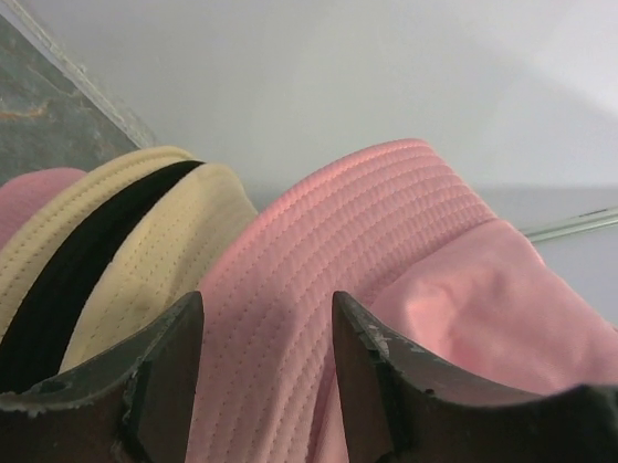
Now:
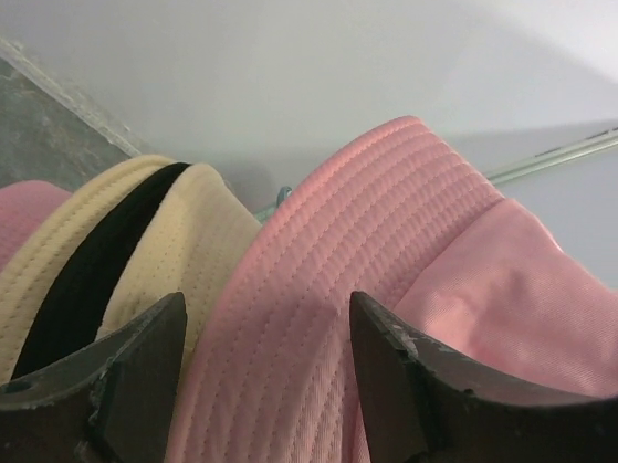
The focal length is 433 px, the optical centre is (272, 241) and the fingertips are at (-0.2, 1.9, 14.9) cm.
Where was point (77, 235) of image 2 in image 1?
[82, 213]
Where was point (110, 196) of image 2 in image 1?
[120, 180]
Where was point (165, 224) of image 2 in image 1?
[169, 209]
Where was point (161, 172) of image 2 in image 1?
[177, 166]
